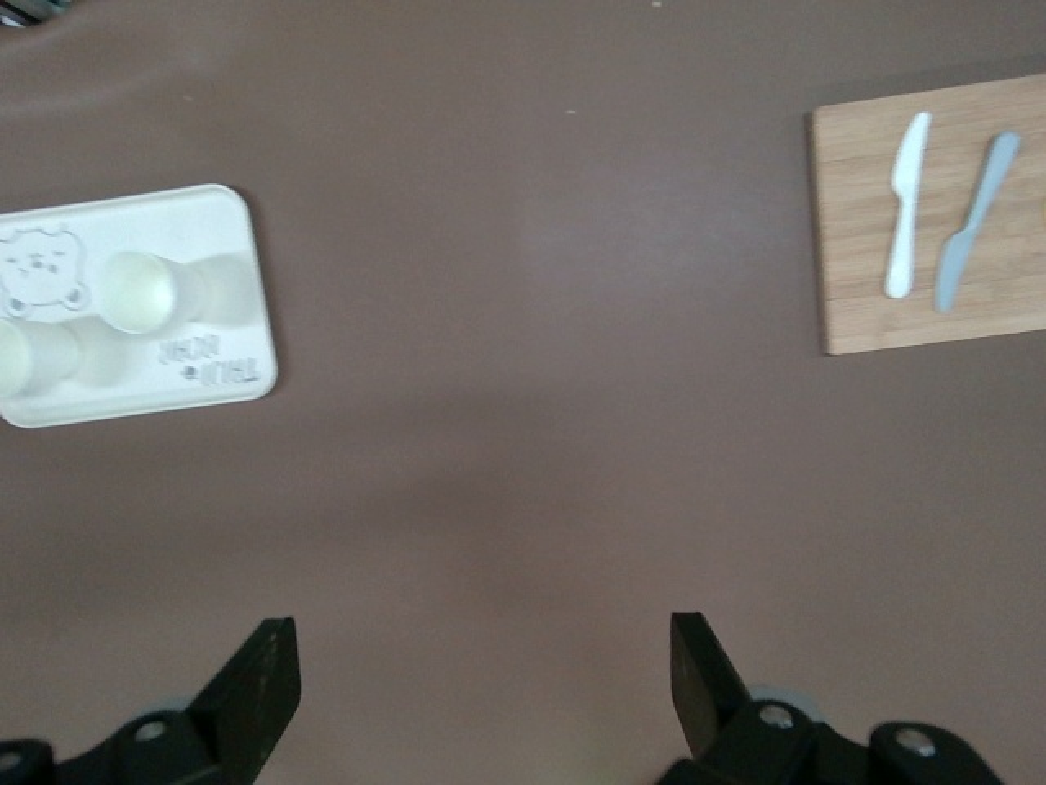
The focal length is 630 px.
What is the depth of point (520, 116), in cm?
62.0
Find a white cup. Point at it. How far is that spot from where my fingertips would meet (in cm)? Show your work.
Where the fingertips would meet: at (485, 625), depth: about 16.4 cm
White cup: at (38, 352), depth: about 60.8 cm
Ahead = object depth - fingertip depth = 60.8 - 16.4 = 44.4 cm
Right of the fingertips: about -46.4 cm
Down from the fingertips: about -10.1 cm
Total distance = sqrt(ahead^2 + right^2 + down^2) = sqrt(44.4^2 + (-46.4)^2 + (-10.1)^2) = 65.0 cm
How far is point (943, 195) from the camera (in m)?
0.600
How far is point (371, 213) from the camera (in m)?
0.639
